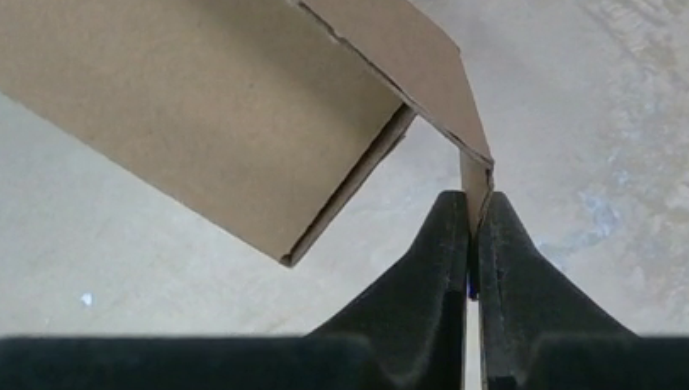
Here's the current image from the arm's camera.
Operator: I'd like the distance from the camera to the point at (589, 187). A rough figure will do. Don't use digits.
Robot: Thirty-seven centimetres
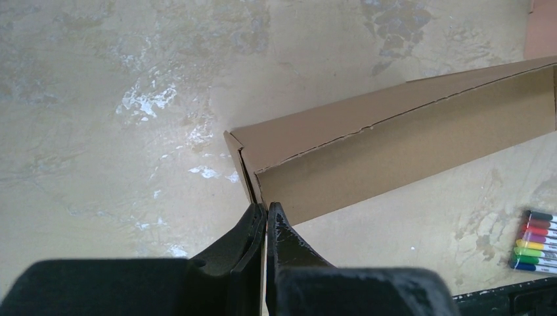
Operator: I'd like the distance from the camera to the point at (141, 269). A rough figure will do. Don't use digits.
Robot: Three centimetres
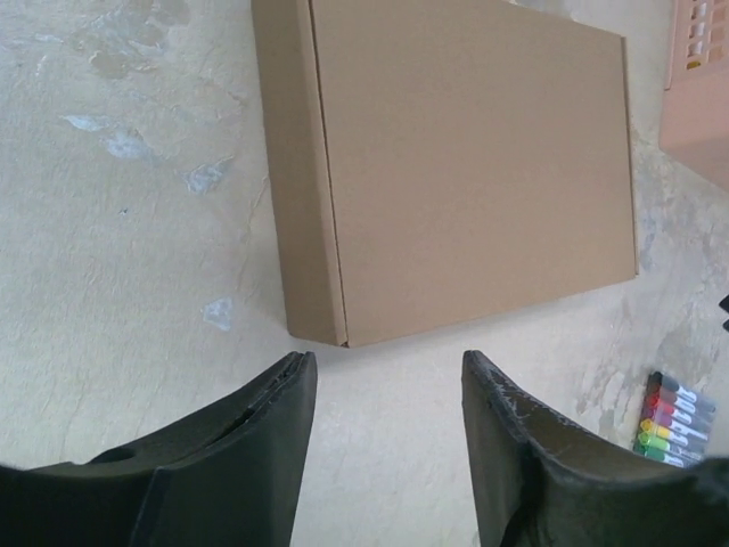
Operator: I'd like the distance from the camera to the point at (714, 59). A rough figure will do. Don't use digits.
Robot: Forty-five centimetres
